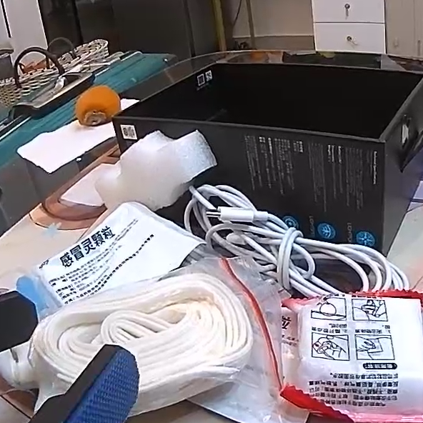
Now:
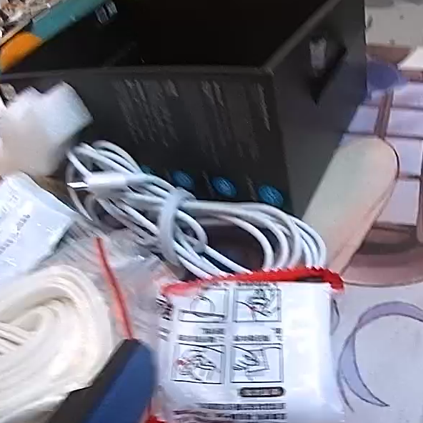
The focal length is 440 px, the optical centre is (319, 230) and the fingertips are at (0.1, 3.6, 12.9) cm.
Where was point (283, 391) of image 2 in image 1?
[396, 366]
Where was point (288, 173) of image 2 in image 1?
[383, 222]
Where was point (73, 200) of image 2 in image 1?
[196, 228]
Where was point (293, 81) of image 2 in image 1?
[392, 151]
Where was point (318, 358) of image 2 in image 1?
[418, 347]
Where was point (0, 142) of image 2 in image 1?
[117, 173]
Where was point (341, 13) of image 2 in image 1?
[417, 102]
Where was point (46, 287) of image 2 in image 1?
[190, 287]
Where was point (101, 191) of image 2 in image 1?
[230, 221]
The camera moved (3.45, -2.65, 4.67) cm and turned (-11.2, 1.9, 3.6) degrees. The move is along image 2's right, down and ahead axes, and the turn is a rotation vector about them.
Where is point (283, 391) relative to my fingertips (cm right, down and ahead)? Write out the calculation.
In image 1: (396, 366)
Lens distortion: small
With the camera's turn undone = (396, 366) rotated by (11.2, -1.9, -3.6) degrees = (384, 271)
Parallax in y = 271 - 391 = -120 px
Pixels from centre = 271 - 230 = 41 px
Depth = (focal length * move down - pixels from centre * move ahead) / parallax = (440 * (-2.65) - 41 * 4.67) / (-120) = (-1166 - 191.47) / (-120) = -1357.47 / (-120) = 11.3 cm
Right of the camera ≈ -1.0 cm
Down from the camera ≈ 4.3 cm
Offset = (right, down, depth) - fingertips = (-1.0, 4.3, 11.3) - (0.1, 3.6, 12.9) = (-1.1, 0.7, -1.6) cm
Is that point where the fingertips would close? yes
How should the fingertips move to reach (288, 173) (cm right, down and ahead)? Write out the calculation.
In image 1: (383, 222)
Lens distortion: small
With the camera's turn undone = (383, 222) rotated by (11.2, -1.9, -3.6) degrees = (366, 131)
Parallax in x = 366 - 288 = 78 px
Pixels from centre = 366 - 319 = 47 px
Depth = (focal length * move right - pixels from centre * move ahead) / parallax = (440 * 3.45 - 47 * 4.67) / 78 = (1518 - 219.49) / 78 = 1298.51 / 78 = 16.6 cm
Right of the camera = (x - centre x) * depth / focal length = (288 - 319) * 16.6 / 440 = -1.2 cm
Down from the camera = (y - centre y) * depth / focal length = (173 - 230) * 16.6 / 440 = -2.2 cm
Offset = (right, down, depth) - fingertips = (-1.2, -2.2, 16.6) - (0.1, 3.6, 12.9) = (-1.3, -5.8, 3.7) cm
Is that point where the fingertips would close? no
